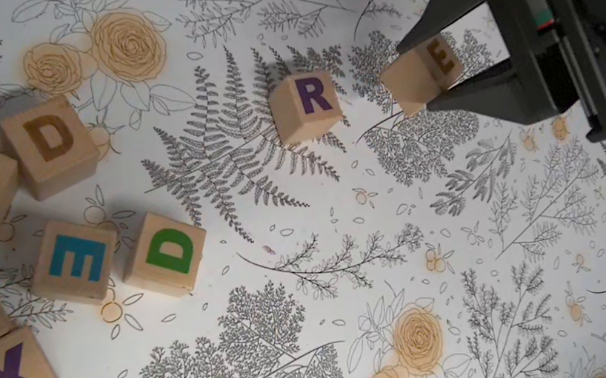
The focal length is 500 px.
the surface at [106, 61] distance from lens - 274 mm
the floral mat located at [279, 370] distance from viewpoint - 270 mm
depth at the surface at [55, 313] - 230 mm
sensor-to-surface at [485, 248] distance - 362 mm
the surface at [386, 275] range from camera - 317 mm
